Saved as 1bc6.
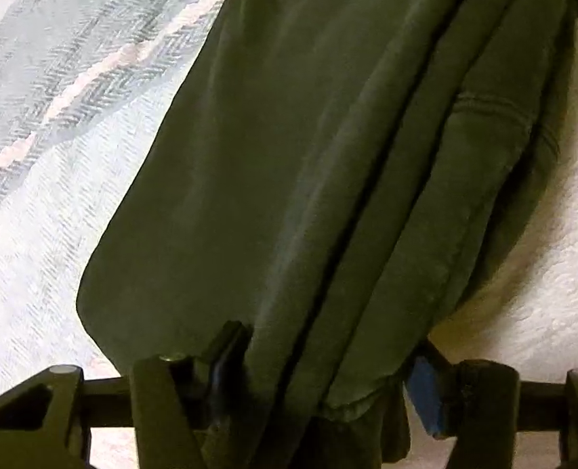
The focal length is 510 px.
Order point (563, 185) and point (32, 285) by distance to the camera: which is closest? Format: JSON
{"value": "point (563, 185)"}
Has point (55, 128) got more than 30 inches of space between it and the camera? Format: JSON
{"value": false}
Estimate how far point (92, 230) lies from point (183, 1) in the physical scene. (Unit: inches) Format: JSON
{"value_in": 9}
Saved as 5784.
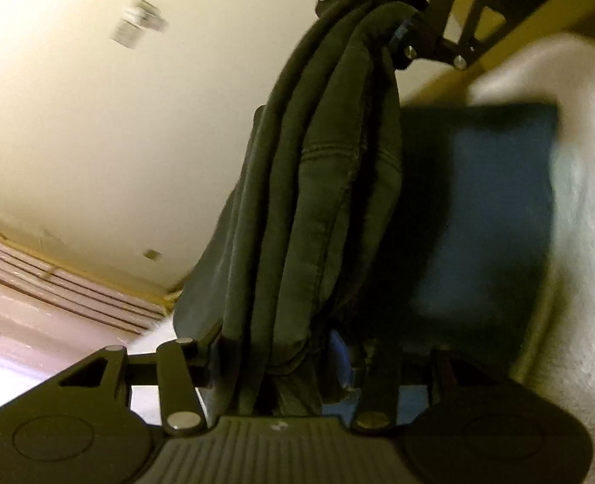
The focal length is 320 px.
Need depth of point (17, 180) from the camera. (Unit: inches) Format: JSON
{"value_in": 43}
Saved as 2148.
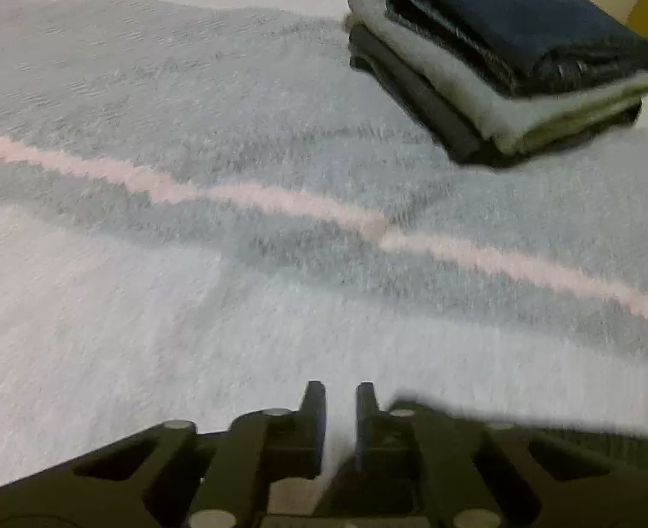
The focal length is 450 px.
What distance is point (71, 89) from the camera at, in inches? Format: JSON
{"value_in": 15}
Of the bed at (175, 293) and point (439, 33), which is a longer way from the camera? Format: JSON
{"value": "point (439, 33)"}
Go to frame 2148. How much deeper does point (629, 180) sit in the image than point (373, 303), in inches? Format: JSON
{"value_in": 5}
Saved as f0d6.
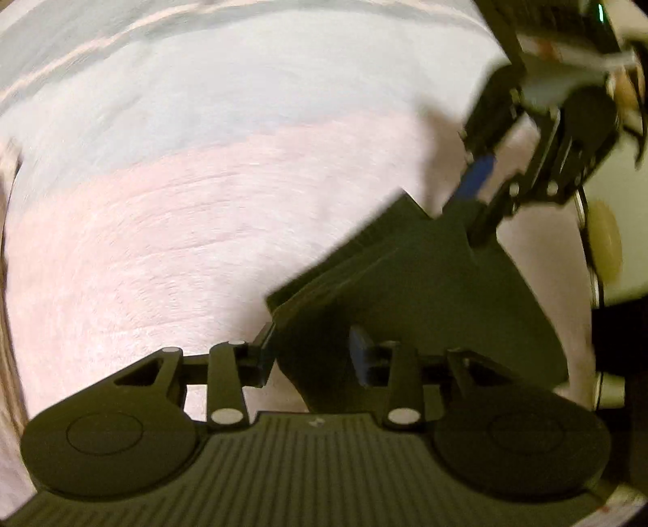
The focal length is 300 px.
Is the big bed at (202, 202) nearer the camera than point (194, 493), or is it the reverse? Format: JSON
{"value": "point (194, 493)"}
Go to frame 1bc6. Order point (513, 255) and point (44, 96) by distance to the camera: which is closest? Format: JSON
{"value": "point (513, 255)"}
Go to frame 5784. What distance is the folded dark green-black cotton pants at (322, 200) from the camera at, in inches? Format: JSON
{"value_in": 4}
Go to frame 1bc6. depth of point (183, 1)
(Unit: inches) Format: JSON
{"value_in": 17}
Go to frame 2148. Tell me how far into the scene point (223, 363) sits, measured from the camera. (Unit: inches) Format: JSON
{"value_in": 9}
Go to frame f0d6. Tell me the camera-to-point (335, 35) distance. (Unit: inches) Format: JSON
{"value_in": 13}
